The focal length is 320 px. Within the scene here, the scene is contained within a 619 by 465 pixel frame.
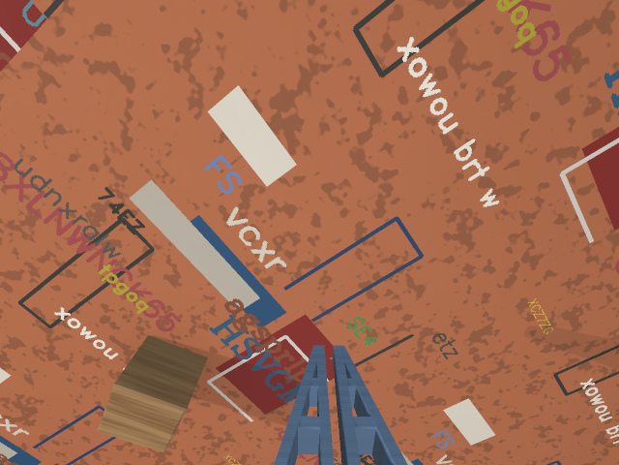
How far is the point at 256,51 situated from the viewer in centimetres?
13.8

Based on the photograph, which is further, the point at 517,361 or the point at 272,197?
the point at 517,361

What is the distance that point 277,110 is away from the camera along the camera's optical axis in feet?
0.483

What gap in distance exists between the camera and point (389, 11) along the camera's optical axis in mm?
132

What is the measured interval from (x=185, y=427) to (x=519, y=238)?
0.246m

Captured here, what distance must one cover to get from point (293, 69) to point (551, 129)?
0.399 ft

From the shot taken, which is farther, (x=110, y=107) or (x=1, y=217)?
(x=1, y=217)

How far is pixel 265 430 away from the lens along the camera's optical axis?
22.7cm

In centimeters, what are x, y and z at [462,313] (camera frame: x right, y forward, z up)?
(8.9, 18.8, -4.7)

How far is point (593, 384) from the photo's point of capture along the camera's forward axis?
20.8 centimetres

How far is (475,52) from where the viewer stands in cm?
13.7

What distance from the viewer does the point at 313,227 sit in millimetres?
169

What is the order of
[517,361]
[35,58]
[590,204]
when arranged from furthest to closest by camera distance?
[517,361], [590,204], [35,58]

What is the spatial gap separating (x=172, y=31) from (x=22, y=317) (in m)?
0.186

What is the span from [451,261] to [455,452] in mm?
159

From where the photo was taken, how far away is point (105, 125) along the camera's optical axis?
150 millimetres

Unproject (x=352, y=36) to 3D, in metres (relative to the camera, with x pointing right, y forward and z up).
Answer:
(0.018, 0.136, 0.082)
